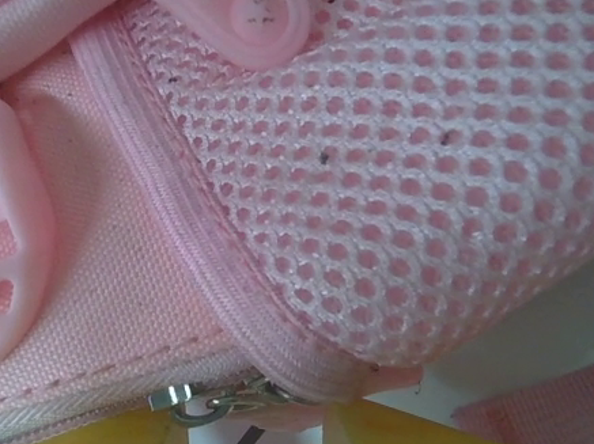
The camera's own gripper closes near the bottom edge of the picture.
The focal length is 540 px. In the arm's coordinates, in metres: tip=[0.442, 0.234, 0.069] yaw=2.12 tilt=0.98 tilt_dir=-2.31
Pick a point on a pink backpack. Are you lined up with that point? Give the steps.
Pink backpack: pixel (79, 216)
Spot straight below the gripper: (256, 426)
Offset right in the image ≈ -0.024 m
Offset up in the image ≈ 0.035 m
Image right, in the arm's axes = (cos(yaw), sin(yaw)) = (cos(2.12), sin(2.12)) = (-0.522, 0.853)
Image up, in the arm's axes = (-sin(yaw), cos(yaw)) = (-0.853, -0.522)
Move = offset right * image right + offset up * image up = -0.024 * (-0.522, 0.853) + 0.035 * (-0.853, -0.522) = (-0.017, -0.039) m
Target = tip + move = (0.442, 0.234) + (-0.017, -0.039) = (0.425, 0.195) m
Distance to move = sqrt((-0.017)^2 + (-0.039)^2) = 0.043 m
Lined up (within 0.02 m)? 0.043 >= 0.02, so no
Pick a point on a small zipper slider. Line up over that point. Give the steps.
Small zipper slider: pixel (254, 393)
Spot straight below the gripper: (256, 426)
Offset right in the image ≈ 0.002 m
Offset up in the image ≈ 0.005 m
Image right, in the arm's axes = (cos(yaw), sin(yaw)) = (cos(2.12), sin(2.12)) = (-0.522, 0.853)
Image up, in the arm's axes = (-sin(yaw), cos(yaw)) = (-0.853, -0.522)
Move = offset right * image right + offset up * image up = 0.002 * (-0.522, 0.853) + 0.005 * (-0.853, -0.522) = (-0.005, -0.001) m
Target = tip + move = (0.442, 0.234) + (-0.005, -0.001) = (0.437, 0.233) m
Distance to move = sqrt((-0.005)^2 + (-0.001)^2) = 0.005 m
Lined up to begin with (within 0.02 m)? 0.005 < 0.02, so yes
